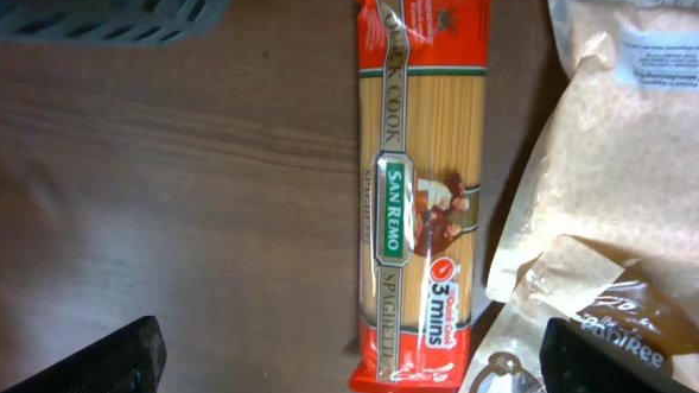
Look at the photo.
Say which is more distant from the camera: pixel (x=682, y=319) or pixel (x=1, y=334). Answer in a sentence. Pixel (x=1, y=334) is the farther one.
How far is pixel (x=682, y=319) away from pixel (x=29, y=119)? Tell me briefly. Somewhere around 0.512 meters.
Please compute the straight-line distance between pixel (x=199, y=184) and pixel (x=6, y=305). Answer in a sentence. That's roughly 0.252 meters.
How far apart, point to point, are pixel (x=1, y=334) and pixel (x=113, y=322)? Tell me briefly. About 0.130 meters.
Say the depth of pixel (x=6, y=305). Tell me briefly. Roughly 0.378 meters.
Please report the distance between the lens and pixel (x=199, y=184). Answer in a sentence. It's 0.316 meters away.
